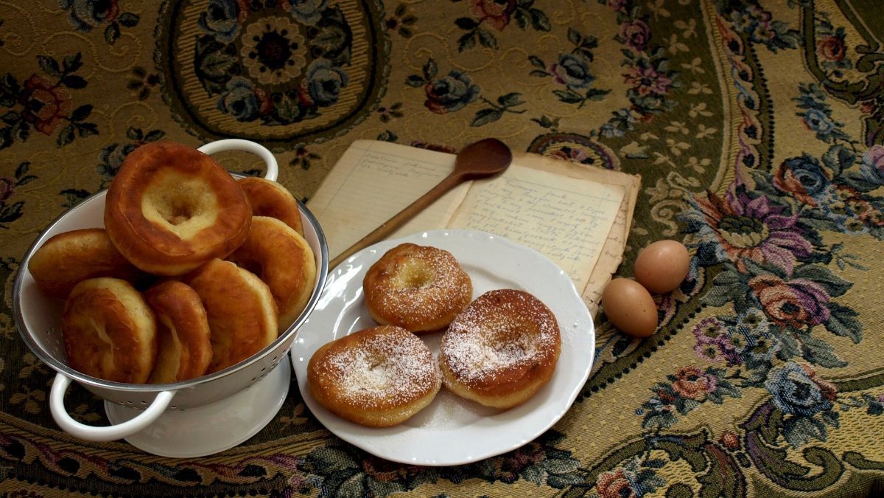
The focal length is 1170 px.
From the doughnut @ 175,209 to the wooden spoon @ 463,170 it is 34.3cm.
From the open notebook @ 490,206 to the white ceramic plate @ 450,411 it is 25.7cm.
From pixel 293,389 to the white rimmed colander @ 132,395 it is 16.2cm.
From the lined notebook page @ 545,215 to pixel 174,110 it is 39.5cm.
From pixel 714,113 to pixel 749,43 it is 10.9cm.
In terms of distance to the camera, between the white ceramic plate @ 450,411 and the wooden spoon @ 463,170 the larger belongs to the wooden spoon.
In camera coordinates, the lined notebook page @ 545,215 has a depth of 110.0cm.
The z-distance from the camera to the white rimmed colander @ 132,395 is 82.9cm.
